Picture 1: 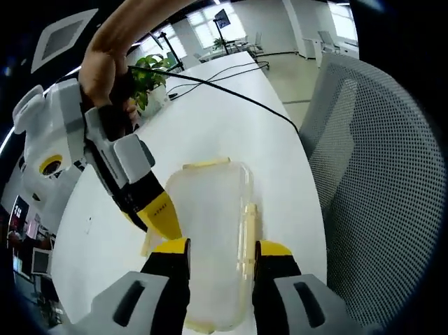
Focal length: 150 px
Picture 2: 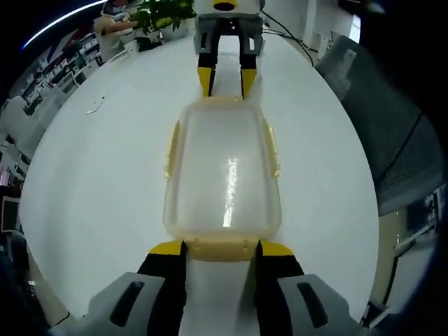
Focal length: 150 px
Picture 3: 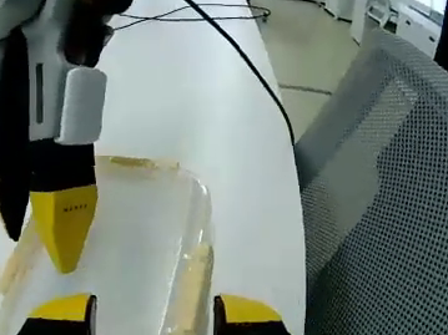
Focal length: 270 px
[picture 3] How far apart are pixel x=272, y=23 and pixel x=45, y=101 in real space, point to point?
approximately 3.897 metres
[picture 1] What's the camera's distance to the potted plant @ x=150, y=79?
approximately 0.524 metres
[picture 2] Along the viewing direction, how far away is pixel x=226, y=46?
approximately 0.351 metres
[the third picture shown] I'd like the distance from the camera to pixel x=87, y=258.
approximately 0.195 metres
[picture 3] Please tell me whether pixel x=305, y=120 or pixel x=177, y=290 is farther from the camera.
pixel x=305, y=120
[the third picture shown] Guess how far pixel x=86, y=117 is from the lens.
approximately 0.088 metres
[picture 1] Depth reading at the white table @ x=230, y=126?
approximately 0.341 metres
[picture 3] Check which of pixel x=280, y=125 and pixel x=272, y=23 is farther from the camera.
pixel x=272, y=23
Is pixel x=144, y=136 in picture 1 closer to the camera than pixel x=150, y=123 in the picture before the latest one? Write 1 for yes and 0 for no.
0
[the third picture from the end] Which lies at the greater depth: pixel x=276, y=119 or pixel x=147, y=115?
pixel x=147, y=115
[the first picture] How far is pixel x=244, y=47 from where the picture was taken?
approximately 2.102 metres
